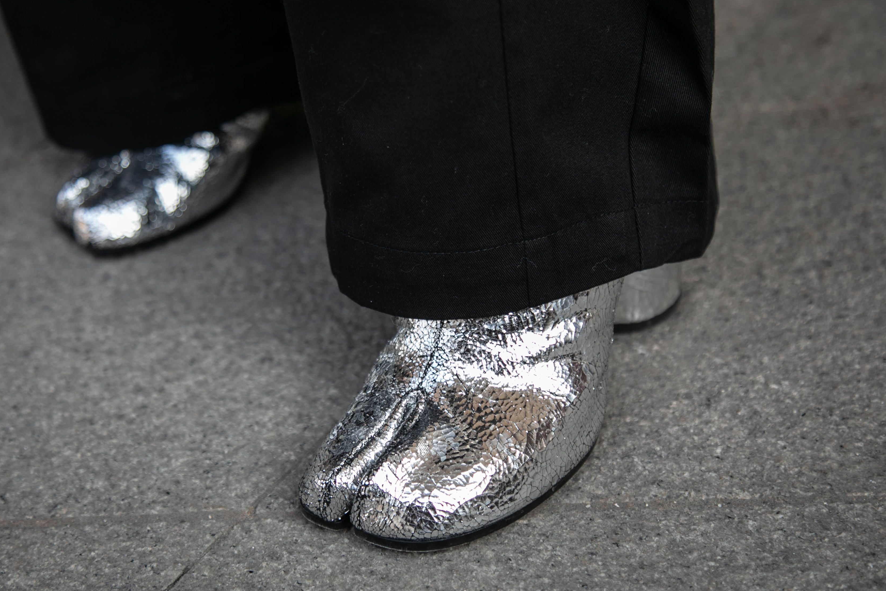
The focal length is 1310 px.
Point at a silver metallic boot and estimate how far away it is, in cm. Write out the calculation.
Pixel: (470, 420)
Edge pixels: (319, 523), (675, 282)
Span in the image = sqrt((675 - 319)**2 + (523 - 282)**2) = 430 px
Real span ~ 19.0 cm
Distance from the camera = focal length * real span / span in the image = 1310 * 19.0 / 430 = 57.9 cm
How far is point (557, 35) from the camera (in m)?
0.521
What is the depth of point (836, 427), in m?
0.599
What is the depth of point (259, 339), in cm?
71.4
